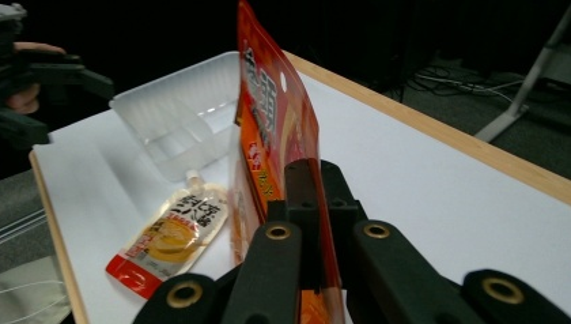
Need depth of the surface at [460, 238] from the camera. Report lengths in mm.
Around 342 millimeters
So how far away from us is the surface at [101, 282] in this picture, in mm?
Around 326 millimeters
Determine whether the surface at [362, 91] is positioned farther from the camera than the surface at [540, 132]. Answer yes or no.
No
Distance of the surface at [150, 168] from the lens, in mm?
Around 456 millimeters
Judge whether the surface at [379, 229] lies more than 120 millimeters away from the camera. Answer yes or no.
No
What's the depth to the surface at [318, 292], in mm?
Around 80 millimeters
Give the 3D distance separating the surface at [540, 132] and the surface at [101, 282]. Report lengths in mm.
Around 1892 millimeters
